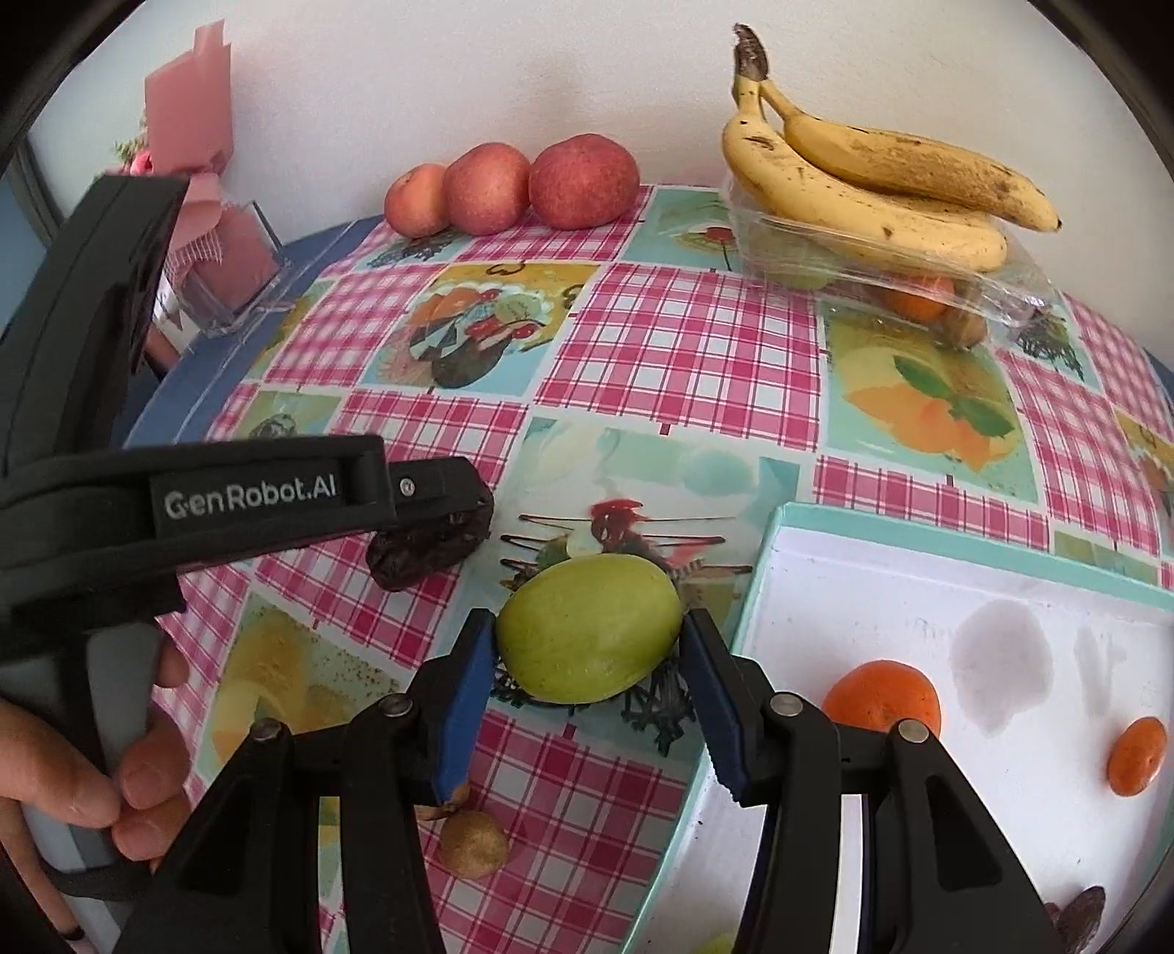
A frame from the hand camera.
Q: From the camera's view, which side of the dark wrinkled fruit at <401, 558> should I push, left or right, to slide it away from the larger green fruit at <588, 627>?
A: Right
Q: Is it false that the larger green fruit at <588, 627> is closer to the camera than the dark wrinkled fruit at <401, 558>?
A: No
Q: If the camera had to dodge the dark wrinkled fruit at <401, 558>, which way should it dodge, right or left?
A: Right
Q: Which of the image's two halves, right or left, should you print if you want the part of the white tray at <833, 604> out of the print?
A: Left
Q: Pulled directly away from the camera, would the larger green fruit at <588, 627> lead the way ahead of the dark wrinkled fruit at <401, 558>?
A: No
